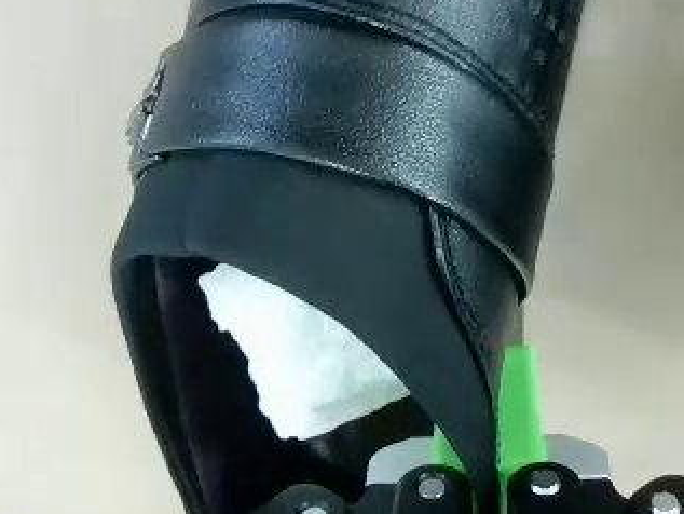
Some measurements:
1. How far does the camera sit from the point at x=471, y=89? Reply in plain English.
Seen from the camera, the point at x=471, y=89 lies at a depth of 11.3 cm.
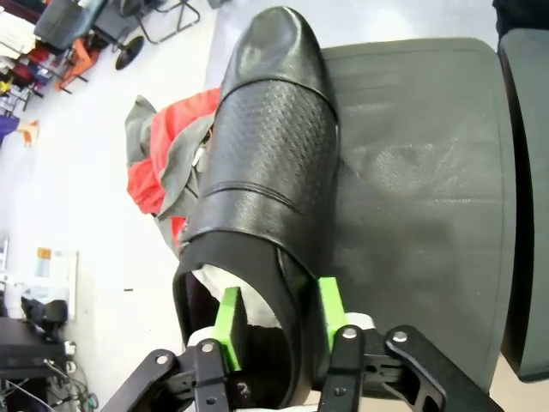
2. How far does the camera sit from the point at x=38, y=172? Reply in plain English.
Seen from the camera, the point at x=38, y=172 lies at a depth of 263.4 cm.
